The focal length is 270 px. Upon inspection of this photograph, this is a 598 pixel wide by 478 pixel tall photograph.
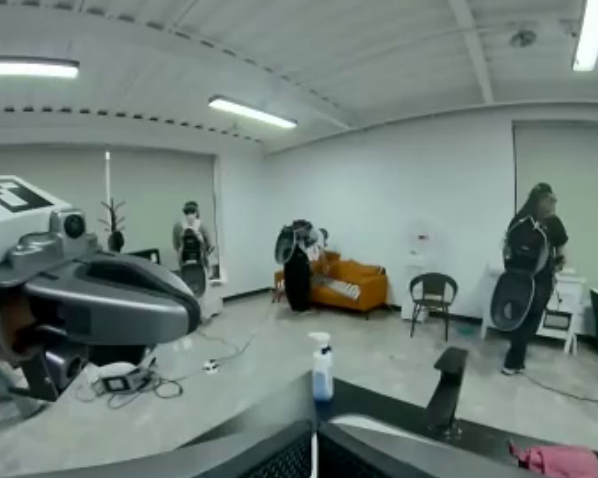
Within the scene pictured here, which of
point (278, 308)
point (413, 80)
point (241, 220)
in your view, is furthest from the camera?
point (241, 220)

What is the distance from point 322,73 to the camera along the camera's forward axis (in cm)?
262.7

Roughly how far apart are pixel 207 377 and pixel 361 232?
8.851 feet

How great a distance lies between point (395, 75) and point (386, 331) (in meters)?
2.764

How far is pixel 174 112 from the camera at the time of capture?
3267mm

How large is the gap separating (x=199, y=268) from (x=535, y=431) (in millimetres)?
3592

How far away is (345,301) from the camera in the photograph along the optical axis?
3379 millimetres

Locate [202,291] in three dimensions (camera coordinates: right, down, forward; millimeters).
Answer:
(-1243, 641, 3285)

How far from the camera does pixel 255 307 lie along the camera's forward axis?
3817 millimetres

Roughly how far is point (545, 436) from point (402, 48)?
3.139 metres

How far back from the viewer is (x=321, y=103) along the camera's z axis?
3.156 m

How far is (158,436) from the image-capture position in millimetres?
1231

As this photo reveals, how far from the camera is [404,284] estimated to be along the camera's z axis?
333.6cm

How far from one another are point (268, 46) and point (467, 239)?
114.04 inches

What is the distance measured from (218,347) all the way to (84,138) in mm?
3053

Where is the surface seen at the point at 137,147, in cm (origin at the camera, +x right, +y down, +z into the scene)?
(-220.4, -130.7, 340.0)

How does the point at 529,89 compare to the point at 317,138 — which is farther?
the point at 317,138

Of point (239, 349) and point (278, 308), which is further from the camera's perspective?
point (278, 308)

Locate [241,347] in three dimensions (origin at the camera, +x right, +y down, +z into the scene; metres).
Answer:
(-0.583, 1.061, 2.467)

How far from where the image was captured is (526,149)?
2.465 meters

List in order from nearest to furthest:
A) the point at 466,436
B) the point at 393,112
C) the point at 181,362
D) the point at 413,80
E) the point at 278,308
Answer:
1. the point at 466,436
2. the point at 181,362
3. the point at 413,80
4. the point at 393,112
5. the point at 278,308

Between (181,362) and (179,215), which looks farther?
(179,215)

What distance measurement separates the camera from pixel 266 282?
4827mm
